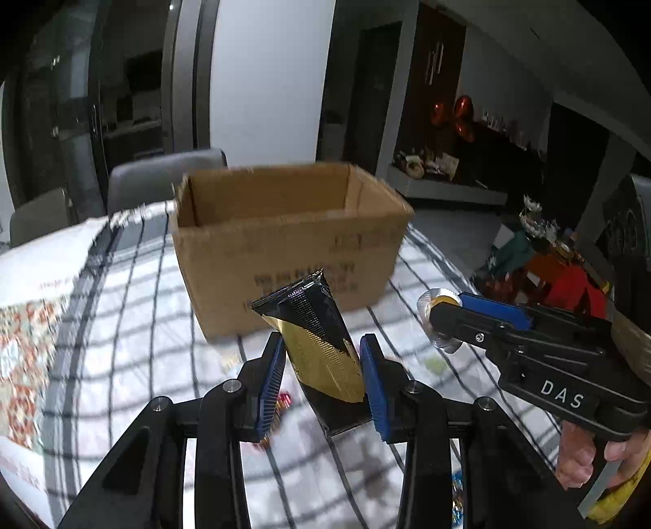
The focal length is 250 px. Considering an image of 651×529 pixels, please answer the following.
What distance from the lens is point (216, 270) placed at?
204mm

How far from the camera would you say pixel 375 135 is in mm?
2538

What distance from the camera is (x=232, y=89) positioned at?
3.035ft

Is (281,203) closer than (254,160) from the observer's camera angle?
Yes

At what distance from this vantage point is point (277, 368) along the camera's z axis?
98 millimetres

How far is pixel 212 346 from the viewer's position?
0.263m

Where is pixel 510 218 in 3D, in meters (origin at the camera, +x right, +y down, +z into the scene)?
(2.711, -0.836, 2.787)

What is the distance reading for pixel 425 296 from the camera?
0.164 meters

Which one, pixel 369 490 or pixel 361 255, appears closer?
pixel 369 490

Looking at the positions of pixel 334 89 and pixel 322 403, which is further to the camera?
pixel 334 89

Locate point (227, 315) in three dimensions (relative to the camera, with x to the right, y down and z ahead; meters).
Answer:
(-0.100, 0.041, 0.247)

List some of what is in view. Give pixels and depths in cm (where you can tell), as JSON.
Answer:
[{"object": "open cardboard box", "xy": [285, 240], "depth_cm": 20.9}, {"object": "floral cloth", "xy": [25, 338]}, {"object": "checked tablecloth", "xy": [134, 326], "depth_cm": 26.2}]

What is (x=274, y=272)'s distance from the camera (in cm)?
22.9

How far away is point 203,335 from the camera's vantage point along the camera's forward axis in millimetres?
272

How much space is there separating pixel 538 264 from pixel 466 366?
15.91 inches

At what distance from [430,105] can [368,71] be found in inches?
40.11

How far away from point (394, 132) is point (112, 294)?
2657 mm

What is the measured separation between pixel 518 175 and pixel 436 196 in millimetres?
1852
